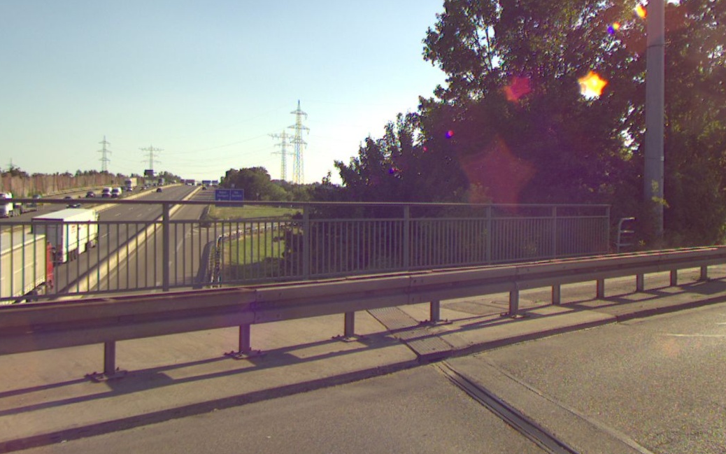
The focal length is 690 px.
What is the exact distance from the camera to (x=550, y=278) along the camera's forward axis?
9418mm

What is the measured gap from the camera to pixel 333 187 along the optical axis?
2266cm

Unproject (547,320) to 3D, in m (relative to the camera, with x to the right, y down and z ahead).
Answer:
(2.26, 1.11, 8.71)

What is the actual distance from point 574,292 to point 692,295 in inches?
75.2

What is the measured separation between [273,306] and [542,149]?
16.2 meters

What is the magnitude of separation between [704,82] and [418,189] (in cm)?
1430

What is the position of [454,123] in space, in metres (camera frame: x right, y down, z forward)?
(2.91, -3.17, 22.17)

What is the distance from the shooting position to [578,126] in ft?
69.7

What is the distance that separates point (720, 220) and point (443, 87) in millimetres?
10079

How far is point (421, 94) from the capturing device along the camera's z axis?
27.0 meters

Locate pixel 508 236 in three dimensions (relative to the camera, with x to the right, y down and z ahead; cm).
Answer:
(347, 22, 1676)

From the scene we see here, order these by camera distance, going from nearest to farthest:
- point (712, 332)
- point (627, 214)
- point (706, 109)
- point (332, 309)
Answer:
point (332, 309) → point (712, 332) → point (627, 214) → point (706, 109)

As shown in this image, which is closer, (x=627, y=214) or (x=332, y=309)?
(x=332, y=309)

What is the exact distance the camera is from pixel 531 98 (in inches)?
958

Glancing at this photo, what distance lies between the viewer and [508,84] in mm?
25738

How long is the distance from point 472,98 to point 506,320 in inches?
704

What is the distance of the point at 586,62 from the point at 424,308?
17278 millimetres

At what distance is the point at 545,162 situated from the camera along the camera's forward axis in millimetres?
21838

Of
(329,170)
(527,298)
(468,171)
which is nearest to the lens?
(527,298)

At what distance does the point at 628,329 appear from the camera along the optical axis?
8.89 metres

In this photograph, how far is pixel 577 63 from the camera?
78.3ft

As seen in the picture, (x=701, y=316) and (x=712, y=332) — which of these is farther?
(x=701, y=316)

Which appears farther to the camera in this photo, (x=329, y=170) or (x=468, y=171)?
(x=329, y=170)
